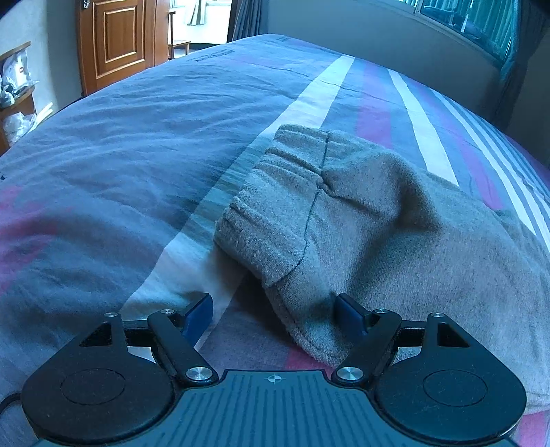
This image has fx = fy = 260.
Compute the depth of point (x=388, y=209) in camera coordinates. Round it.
16 cm
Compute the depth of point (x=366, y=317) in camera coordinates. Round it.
10 cm
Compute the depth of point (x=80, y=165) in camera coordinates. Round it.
18 cm
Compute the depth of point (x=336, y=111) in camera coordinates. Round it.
34 cm
